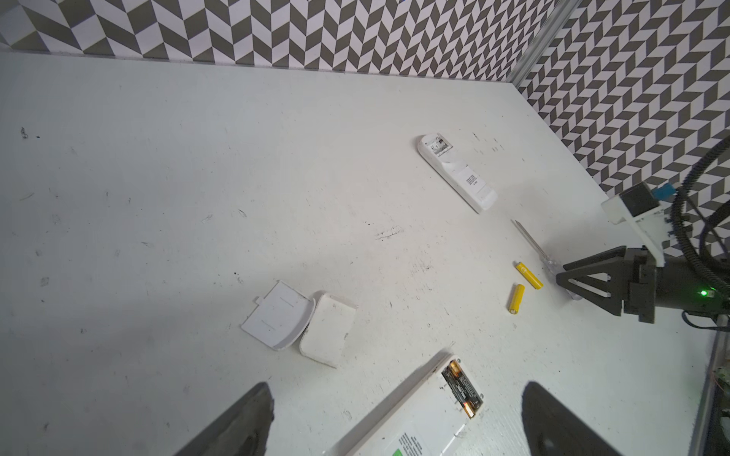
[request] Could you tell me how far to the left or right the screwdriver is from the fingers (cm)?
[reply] 25.2 cm right, approximately.
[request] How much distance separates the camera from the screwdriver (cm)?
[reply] About 40.0 cm from the camera.
